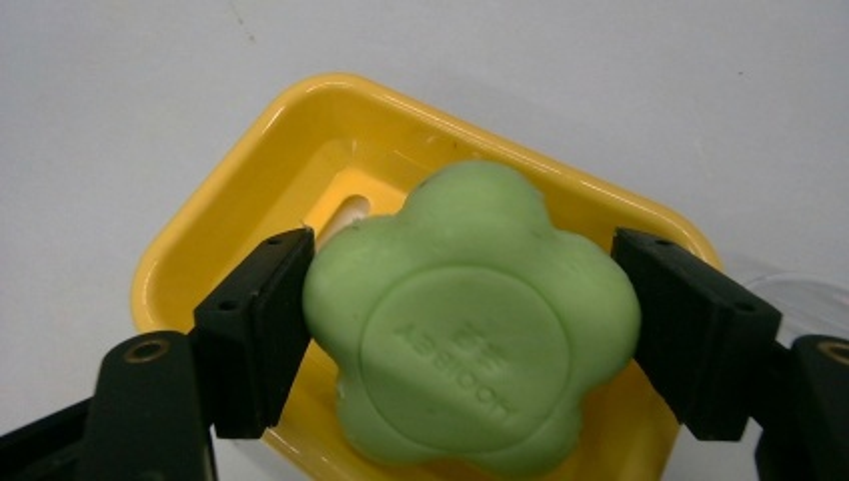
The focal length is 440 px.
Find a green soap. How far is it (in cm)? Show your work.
Position in the image: (473, 307)
Edge pixels: (347, 227), (575, 437)
Size in the image = sqrt((575 - 347)^2 + (437 - 227)^2) = 310 px
Actual size ≈ 5.2 cm
Depth = focal length * actual size / size in the image = 440 * 5.2 / 310 = 7.4 cm
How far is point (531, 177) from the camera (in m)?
0.112
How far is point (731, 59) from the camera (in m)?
0.158
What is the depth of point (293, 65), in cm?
18.4
